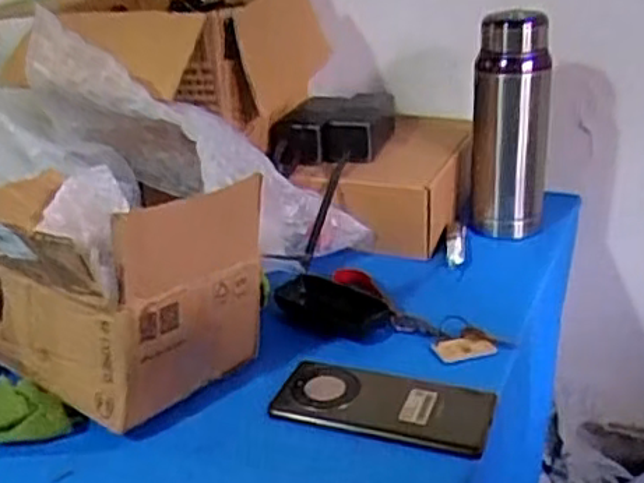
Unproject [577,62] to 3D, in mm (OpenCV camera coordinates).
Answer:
(270, -190, 846)

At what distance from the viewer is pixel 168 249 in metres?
0.554

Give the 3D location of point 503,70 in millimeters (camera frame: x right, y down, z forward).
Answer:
(180, -170, 789)

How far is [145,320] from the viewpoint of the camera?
56.2 centimetres

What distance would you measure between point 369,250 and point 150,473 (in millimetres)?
371

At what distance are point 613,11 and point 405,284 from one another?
372mm

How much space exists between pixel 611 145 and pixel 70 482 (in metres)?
0.733

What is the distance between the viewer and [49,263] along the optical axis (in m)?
0.543

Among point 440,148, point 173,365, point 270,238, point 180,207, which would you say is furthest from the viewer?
point 440,148

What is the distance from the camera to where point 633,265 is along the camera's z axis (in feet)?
3.143

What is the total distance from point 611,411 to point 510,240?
0.353m

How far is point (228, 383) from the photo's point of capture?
63.9 centimetres

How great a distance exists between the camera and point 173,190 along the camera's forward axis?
34.88 inches

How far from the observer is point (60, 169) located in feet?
2.709

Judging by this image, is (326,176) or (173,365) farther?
(326,176)

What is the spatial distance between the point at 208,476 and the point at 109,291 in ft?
0.477

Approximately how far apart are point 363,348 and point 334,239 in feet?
0.545

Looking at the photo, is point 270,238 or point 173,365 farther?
point 270,238

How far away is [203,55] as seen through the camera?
0.780 meters

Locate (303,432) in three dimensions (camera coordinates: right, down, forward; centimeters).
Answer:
(-1.4, 14.2, 58.8)

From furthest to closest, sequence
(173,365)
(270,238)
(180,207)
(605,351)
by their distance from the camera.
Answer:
(605,351), (270,238), (173,365), (180,207)

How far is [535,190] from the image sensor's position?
93.0 centimetres

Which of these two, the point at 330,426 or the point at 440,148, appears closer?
the point at 330,426
